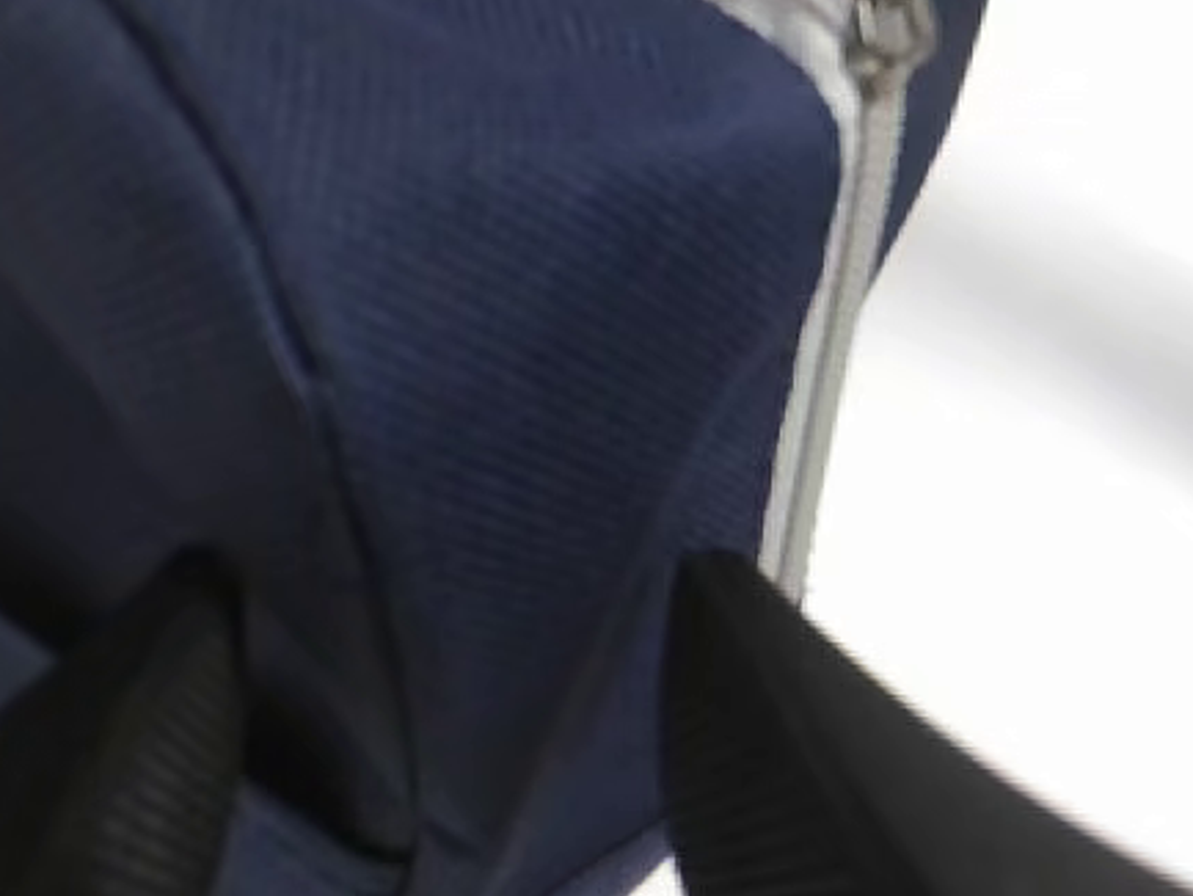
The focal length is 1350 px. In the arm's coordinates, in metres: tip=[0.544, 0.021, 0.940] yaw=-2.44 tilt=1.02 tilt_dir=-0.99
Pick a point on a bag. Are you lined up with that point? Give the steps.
Bag: pixel (392, 268)
Where the gripper would land if lowered vertically: (474, 733)
Offset right in the picture ≈ -0.015 m
Offset up in the picture ≈ 0.014 m
Picture right, in the arm's axes = (cos(yaw), sin(yaw)) = (cos(-2.44), sin(-2.44)) = (-0.764, -0.645)
Picture up, in the arm's axes = (-sin(yaw), cos(yaw)) = (0.645, -0.764)
Move = offset right × picture right + offset up × picture up = -0.015 × (-0.764, -0.645) + 0.014 × (0.645, -0.764) = (0.020, -0.001) m
New position = tip + move = (0.544, 0.021) + (0.020, -0.001) = (0.564, 0.020) m
Length of the move = √(0.020² + (-0.001)²) = 0.02002 m
Lined up (within 0.02 m)? 0.02002 ≥ 0.02, so no
